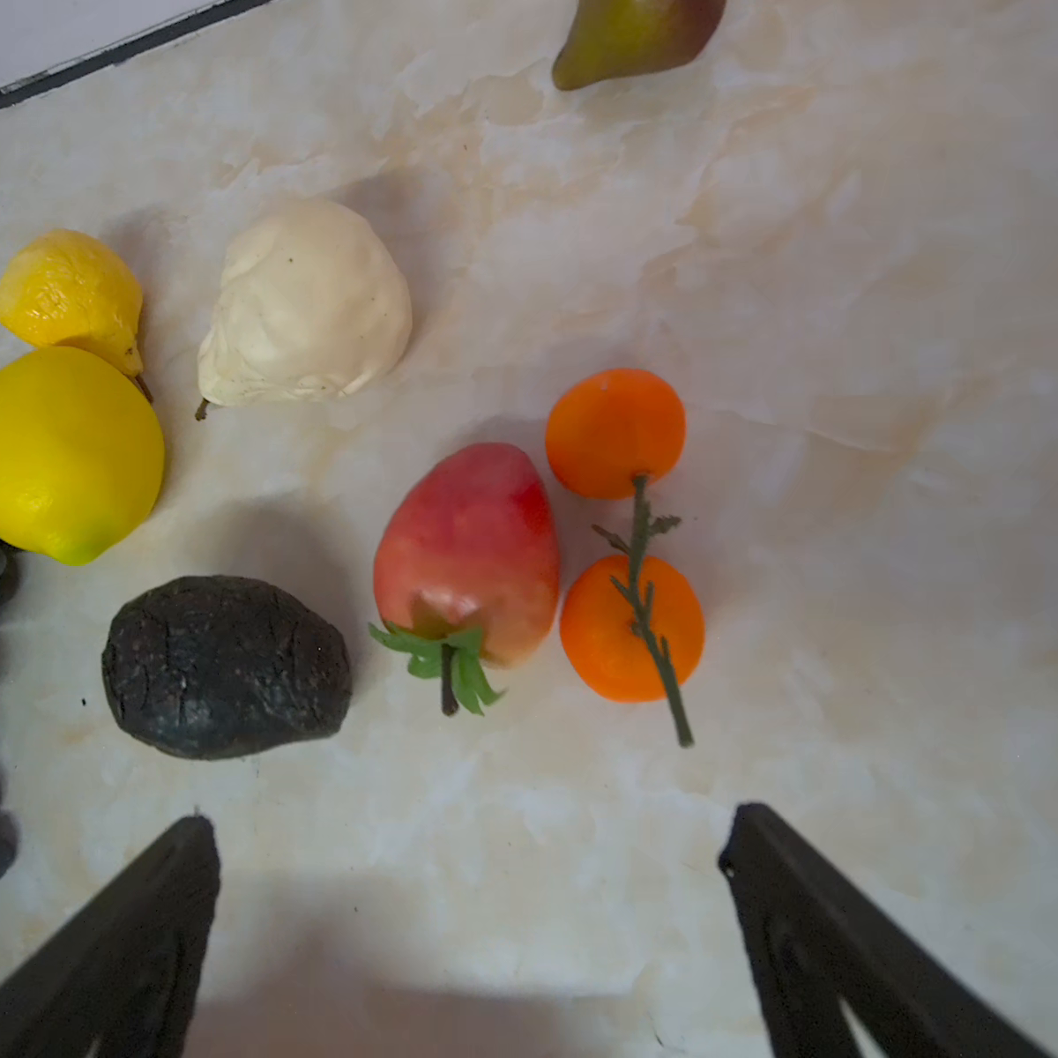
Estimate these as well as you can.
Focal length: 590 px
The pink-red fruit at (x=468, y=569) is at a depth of 169 millimetres.
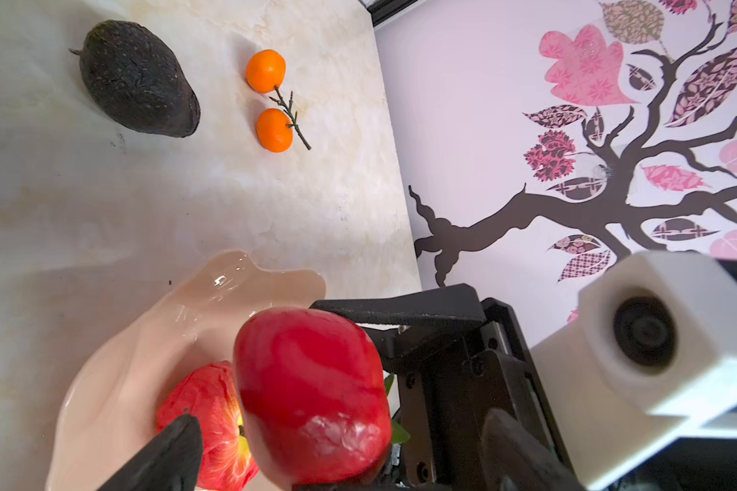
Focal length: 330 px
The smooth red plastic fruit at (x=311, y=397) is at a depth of 96 millimetres.
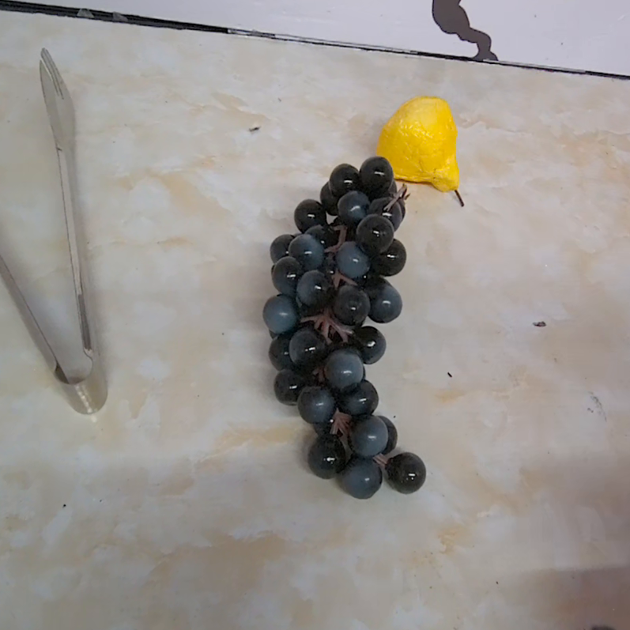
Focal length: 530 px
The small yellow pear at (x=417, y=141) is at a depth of 346 millimetres.
